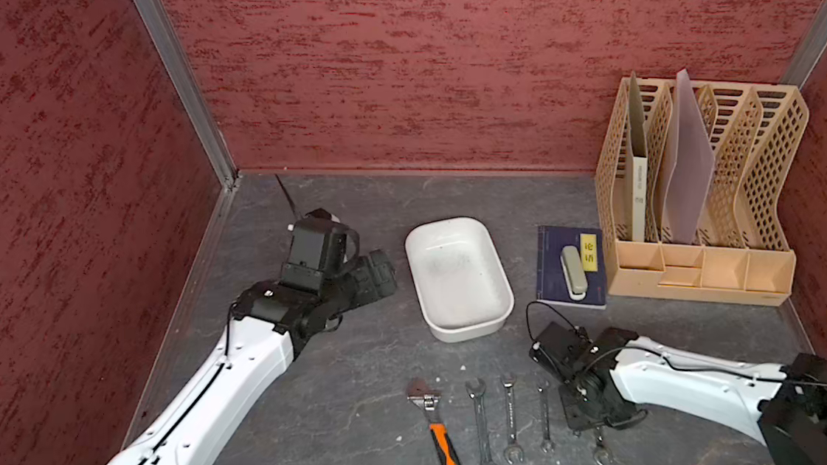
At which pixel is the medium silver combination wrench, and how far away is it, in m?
(513, 453), 0.842 m
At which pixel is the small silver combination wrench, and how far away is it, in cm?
(547, 441), 86.0 cm
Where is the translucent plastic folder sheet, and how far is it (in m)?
(688, 183), 0.975 m
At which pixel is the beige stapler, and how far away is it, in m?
(570, 262), 1.035 m
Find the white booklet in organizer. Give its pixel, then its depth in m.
(641, 164), 0.858 m
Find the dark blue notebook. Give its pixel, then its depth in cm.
(551, 286), 103.5 cm
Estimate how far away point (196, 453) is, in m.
0.438
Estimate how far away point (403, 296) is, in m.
1.027
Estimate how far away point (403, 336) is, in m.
0.972
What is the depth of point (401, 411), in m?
0.885
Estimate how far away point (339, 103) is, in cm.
111.6
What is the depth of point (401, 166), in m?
1.266
